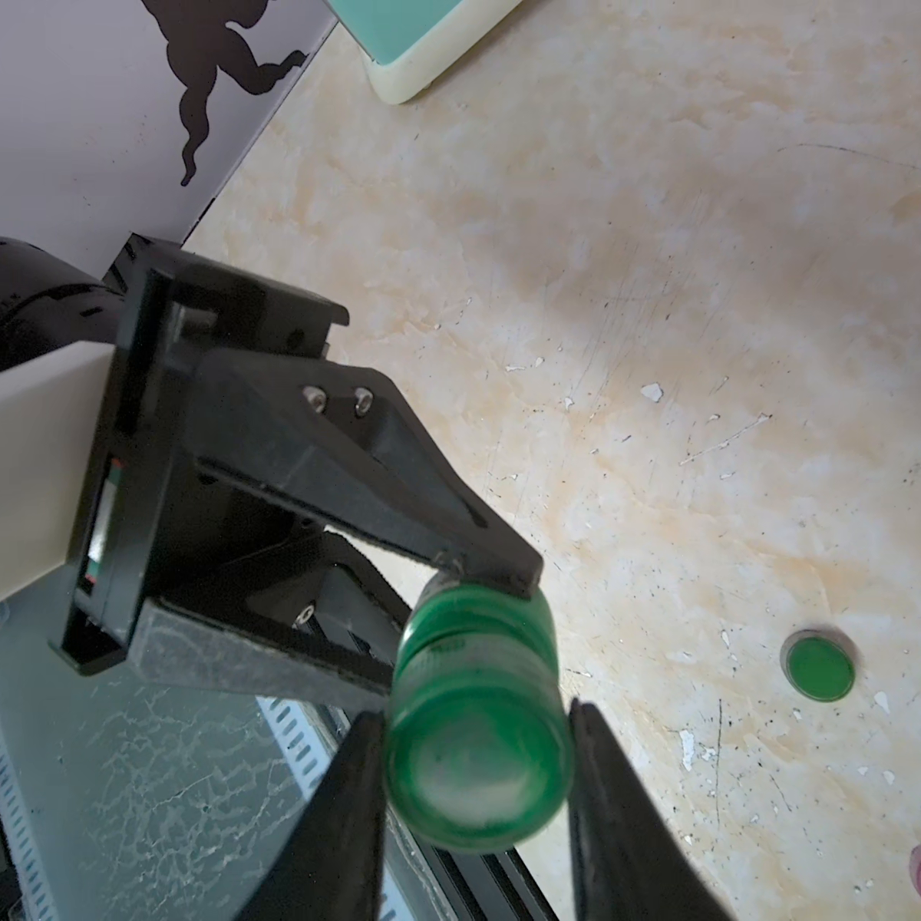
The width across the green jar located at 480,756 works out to 3 cm.
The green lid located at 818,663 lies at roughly 28 cm from the camera.
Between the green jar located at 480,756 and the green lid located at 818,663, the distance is 28 cm.
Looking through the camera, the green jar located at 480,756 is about 8 cm away.
